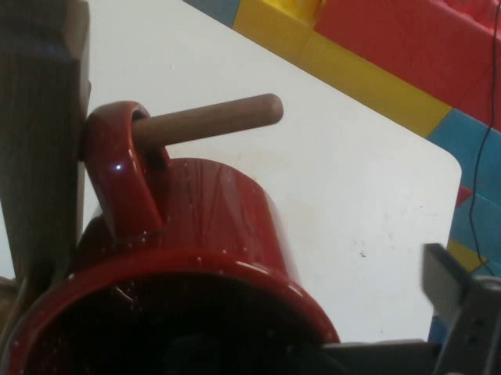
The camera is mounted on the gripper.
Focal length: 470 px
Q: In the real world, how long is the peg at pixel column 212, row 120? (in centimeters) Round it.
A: 4cm
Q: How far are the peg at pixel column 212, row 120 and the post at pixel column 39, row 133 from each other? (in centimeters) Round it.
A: 5cm
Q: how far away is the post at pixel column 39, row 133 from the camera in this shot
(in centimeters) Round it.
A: 12cm
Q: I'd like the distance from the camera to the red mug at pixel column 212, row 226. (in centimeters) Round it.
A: 14cm
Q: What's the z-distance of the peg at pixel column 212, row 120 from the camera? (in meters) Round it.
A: 0.13m
